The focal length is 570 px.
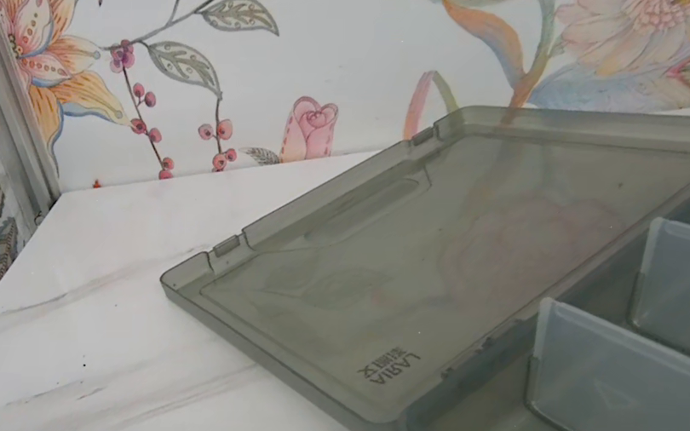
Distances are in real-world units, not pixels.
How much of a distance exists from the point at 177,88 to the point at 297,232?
8.34 inches

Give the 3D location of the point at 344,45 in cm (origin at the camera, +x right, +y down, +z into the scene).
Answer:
(-0.8, -13.1, 52.4)

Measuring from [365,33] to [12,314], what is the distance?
13.95 inches

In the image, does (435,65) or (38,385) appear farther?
(435,65)

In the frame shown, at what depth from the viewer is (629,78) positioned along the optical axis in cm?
55.2

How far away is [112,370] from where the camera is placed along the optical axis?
1.009ft

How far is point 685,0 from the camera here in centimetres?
53.2

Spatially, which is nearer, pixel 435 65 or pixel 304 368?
pixel 304 368

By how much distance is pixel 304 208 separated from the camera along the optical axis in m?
0.422

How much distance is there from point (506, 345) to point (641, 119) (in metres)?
0.245

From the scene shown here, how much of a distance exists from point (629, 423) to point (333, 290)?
0.159 metres

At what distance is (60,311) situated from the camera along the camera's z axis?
1.181 ft

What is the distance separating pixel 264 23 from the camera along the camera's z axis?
511 millimetres

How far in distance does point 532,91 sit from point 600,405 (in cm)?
34.8

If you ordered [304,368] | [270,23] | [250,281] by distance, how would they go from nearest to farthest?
[304,368] → [250,281] → [270,23]

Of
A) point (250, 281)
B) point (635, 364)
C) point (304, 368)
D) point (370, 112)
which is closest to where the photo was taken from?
point (635, 364)

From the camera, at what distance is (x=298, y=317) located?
13.08 inches

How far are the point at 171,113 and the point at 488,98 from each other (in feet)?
0.900

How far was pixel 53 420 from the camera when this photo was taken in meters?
0.276

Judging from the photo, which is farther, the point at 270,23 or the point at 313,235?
the point at 270,23

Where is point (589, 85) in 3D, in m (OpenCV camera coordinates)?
(0.182, -0.092, 0.552)

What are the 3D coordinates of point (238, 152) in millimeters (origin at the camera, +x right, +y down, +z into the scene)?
(-105, -56, 557)

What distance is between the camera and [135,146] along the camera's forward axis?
0.547m
